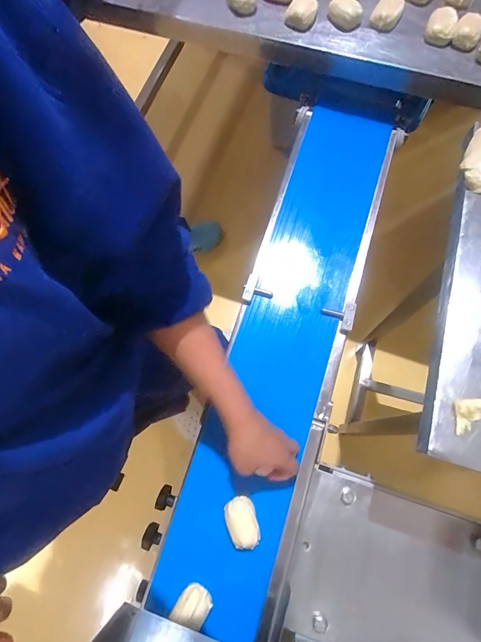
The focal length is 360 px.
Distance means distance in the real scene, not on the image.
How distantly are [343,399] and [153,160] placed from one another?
115.4cm

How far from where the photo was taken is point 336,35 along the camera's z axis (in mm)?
623

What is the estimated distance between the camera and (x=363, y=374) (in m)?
1.144

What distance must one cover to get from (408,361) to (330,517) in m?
0.856

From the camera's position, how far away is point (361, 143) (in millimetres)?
730

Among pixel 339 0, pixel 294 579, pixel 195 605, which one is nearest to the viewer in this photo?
pixel 195 605

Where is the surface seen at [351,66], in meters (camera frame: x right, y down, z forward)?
(0.191, -0.440, 0.617)

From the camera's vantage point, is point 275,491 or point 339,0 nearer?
point 275,491

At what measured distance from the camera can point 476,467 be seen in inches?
13.61

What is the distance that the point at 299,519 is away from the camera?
535mm

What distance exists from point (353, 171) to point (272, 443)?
0.656m

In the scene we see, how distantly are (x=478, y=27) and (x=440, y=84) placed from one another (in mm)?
79

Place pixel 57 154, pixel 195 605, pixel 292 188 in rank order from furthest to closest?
pixel 292 188 → pixel 195 605 → pixel 57 154

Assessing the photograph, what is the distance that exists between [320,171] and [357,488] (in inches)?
27.83

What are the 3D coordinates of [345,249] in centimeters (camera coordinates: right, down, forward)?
(29.3, -19.8, 100.3)

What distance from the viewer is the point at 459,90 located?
1.864ft

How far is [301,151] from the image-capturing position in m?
0.858

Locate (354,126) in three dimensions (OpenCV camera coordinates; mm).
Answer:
(221, -376, 691)

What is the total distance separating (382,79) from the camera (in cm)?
61.2

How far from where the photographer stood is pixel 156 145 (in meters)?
0.245

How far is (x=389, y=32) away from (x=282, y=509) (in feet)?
2.534

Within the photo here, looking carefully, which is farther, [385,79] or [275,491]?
[385,79]
